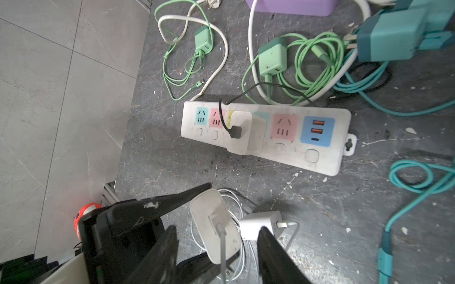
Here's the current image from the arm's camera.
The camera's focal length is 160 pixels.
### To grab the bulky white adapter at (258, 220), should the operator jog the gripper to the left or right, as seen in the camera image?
right

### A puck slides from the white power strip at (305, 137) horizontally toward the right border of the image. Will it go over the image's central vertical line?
no

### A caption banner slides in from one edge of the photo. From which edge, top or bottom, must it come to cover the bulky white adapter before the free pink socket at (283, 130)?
bottom

